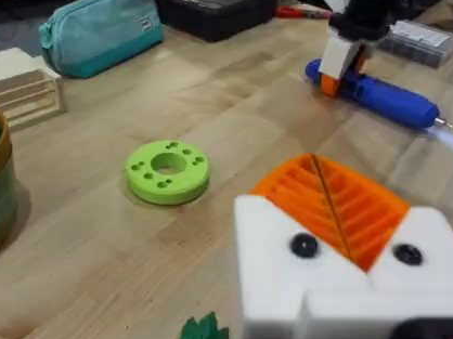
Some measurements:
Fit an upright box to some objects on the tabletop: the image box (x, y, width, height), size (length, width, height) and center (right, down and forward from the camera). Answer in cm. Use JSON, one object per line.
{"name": "green plastic ring", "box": [125, 141, 84, 64], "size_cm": [8.6, 8.5, 2.2], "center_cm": [-6.2, 0.4, 41.9]}

